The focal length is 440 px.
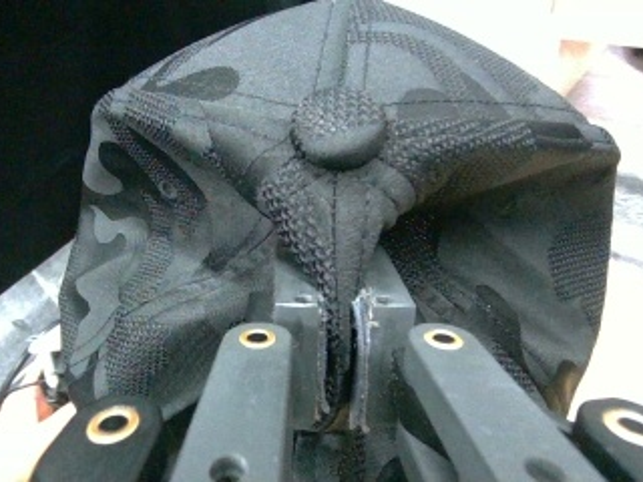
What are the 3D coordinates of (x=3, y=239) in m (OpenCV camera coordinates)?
(-0.968, -0.003, 1.251)

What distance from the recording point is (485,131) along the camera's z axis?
95 millimetres

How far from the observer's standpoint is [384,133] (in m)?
0.09

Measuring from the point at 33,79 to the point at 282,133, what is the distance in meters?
1.34

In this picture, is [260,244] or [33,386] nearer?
[260,244]

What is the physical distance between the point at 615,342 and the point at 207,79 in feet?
1.53

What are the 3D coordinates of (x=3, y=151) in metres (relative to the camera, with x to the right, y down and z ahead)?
(-0.879, -0.247, 1.135)

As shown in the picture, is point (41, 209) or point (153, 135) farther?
point (41, 209)

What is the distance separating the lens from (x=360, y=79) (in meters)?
0.10

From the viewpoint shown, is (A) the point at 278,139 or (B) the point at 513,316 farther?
(B) the point at 513,316

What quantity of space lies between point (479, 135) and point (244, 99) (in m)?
0.05

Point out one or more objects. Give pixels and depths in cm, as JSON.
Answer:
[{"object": "cap", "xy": [336, 201], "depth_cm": 8.8}]

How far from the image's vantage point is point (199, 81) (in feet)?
0.35

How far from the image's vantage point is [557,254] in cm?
12.9

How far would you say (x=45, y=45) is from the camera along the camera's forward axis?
43.43 inches

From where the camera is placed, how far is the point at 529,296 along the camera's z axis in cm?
12.8

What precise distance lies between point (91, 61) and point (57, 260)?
26.77 inches

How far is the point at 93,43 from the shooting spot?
1198 mm
